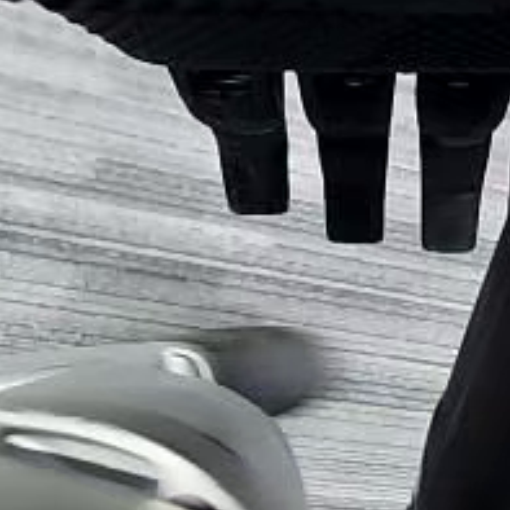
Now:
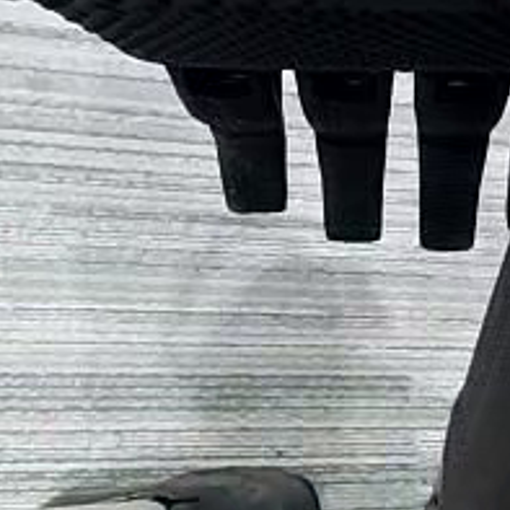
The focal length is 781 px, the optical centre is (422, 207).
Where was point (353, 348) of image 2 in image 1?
out of view
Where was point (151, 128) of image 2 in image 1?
out of view
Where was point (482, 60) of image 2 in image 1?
on the gripper
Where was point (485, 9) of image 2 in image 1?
on the gripper
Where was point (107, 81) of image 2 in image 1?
out of view
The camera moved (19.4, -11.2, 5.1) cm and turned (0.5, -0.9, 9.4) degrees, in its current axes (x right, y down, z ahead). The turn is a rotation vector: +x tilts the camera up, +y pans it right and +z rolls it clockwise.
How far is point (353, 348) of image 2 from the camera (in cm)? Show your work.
Same point in image 1: out of view, so can't triangulate
Depth ~ 58.2 cm
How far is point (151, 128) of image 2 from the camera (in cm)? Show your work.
Same point in image 1: out of view, so can't triangulate
Depth ~ 58.3 cm
